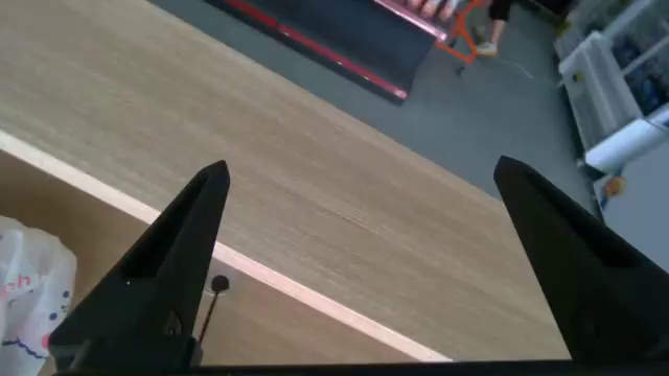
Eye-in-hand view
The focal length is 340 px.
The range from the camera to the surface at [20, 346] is 292 mm.
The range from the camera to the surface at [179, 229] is 89 mm.
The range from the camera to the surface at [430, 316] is 255 mm.
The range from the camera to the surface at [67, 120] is 235 mm.
